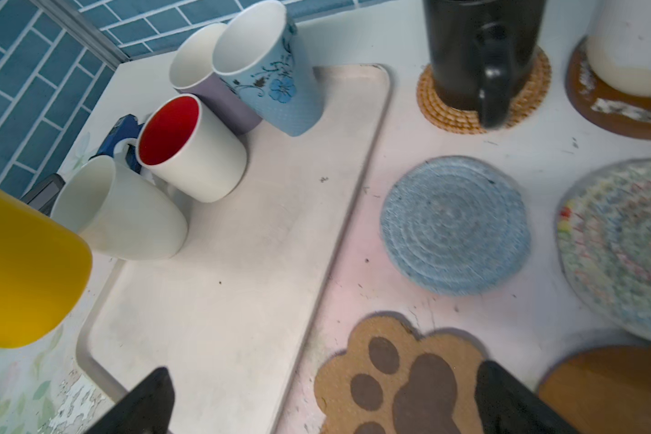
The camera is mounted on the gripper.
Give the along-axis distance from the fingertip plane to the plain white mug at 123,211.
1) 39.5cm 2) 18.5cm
2
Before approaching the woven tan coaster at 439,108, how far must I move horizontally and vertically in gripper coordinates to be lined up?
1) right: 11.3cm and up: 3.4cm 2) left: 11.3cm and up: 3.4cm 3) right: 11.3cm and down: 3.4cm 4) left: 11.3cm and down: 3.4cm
1
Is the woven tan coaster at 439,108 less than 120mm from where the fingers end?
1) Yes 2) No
2
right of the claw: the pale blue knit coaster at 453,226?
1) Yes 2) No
1
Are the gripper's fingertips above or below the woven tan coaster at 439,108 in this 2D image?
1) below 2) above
1
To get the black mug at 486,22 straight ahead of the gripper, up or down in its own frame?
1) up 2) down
1
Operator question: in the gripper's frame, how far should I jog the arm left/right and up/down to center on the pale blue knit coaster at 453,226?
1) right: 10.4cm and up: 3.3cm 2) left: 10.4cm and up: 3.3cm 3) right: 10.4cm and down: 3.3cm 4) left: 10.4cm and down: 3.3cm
3
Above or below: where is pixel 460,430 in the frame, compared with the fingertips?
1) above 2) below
2
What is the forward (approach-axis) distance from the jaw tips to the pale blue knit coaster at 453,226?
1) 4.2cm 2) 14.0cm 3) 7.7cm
2
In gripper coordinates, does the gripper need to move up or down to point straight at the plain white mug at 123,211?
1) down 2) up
1
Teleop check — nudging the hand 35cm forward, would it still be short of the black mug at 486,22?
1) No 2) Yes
1
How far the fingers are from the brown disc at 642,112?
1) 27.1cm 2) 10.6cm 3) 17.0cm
1
